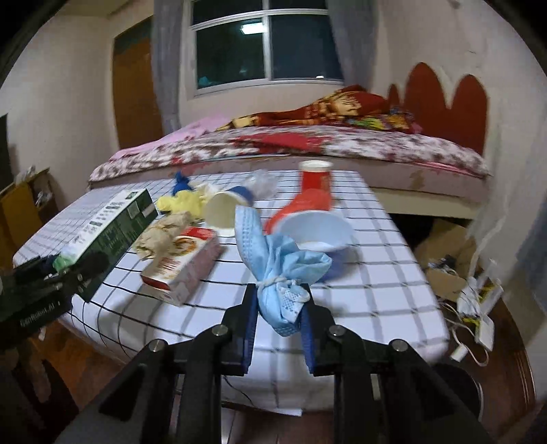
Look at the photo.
Operator: For this image, determine the depth of the red-and-white box at (x=181, y=265).
Robot: 0.212m
Operator: Can you tell if the crumpled tan wad at (x=164, y=232) is closer to the camera than the knotted blue mask at (x=277, y=270)? Yes or no?
Robot: no
Operator: Compare the depth of the dark blue cloth at (x=181, y=183) and the red bag at (x=309, y=205). Which is farther?
Robot: the dark blue cloth
Operator: Is the upright red cup at (x=316, y=178) more remote from the camera than the cardboard box at (x=444, y=253)? Yes or no?
Robot: no
Operator: Tell me: the spot at (x=122, y=296) or the bed at (x=342, y=150), which is nearer the camera?
Robot: the spot at (x=122, y=296)
